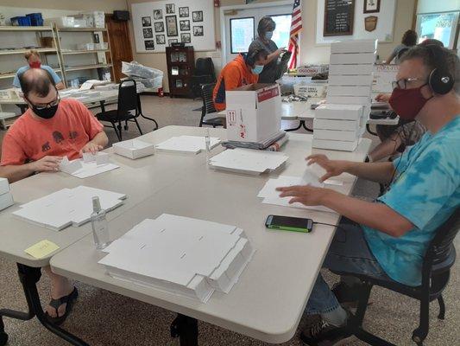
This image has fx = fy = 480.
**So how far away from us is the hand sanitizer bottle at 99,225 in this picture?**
The hand sanitizer bottle at 99,225 sits about 1.39 m away.

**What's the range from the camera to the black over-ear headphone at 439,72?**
Maybe 1.40 m.

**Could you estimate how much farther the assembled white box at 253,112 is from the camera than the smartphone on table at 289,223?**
Estimated 0.58 m.

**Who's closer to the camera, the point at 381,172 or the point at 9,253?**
The point at 9,253 is closer.

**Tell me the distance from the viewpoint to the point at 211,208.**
The camera is 1.59 m from the point at 211,208.

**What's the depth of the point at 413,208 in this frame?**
Roughly 1.32 m.

